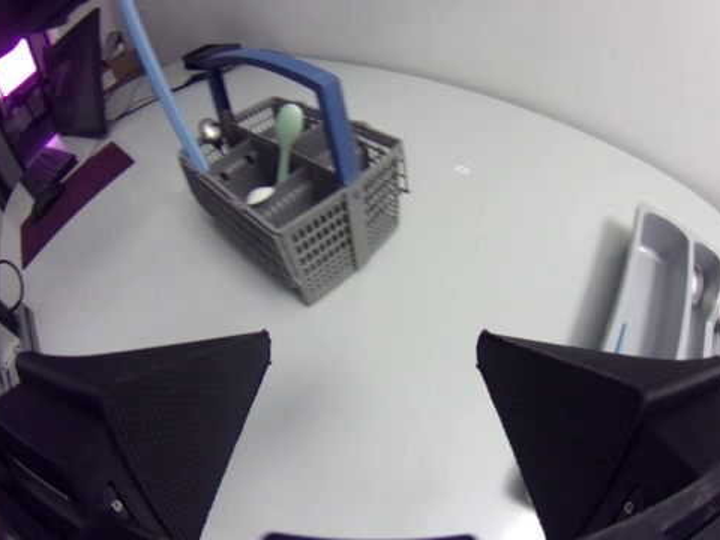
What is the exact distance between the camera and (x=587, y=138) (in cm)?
48.3

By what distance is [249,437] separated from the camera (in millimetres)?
266

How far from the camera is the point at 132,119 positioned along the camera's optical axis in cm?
76.1

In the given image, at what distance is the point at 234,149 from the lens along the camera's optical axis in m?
0.341

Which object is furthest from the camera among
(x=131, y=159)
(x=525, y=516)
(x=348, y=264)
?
(x=131, y=159)

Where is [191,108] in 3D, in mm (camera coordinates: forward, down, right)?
(703, -392, -424)

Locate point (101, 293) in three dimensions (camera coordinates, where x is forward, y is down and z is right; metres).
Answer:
(0.382, 0.038, -0.368)

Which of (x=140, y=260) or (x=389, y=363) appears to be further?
(x=140, y=260)

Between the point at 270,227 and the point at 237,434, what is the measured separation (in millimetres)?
188

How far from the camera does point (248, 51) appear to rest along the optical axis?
0.247m

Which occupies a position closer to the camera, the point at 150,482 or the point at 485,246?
the point at 150,482

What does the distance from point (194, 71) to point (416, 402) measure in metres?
1.201

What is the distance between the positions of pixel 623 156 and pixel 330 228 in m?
0.540

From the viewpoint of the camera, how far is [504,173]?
43.7 cm

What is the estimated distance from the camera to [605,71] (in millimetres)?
398

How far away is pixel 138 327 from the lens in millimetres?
343

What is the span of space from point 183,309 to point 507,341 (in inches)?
14.32
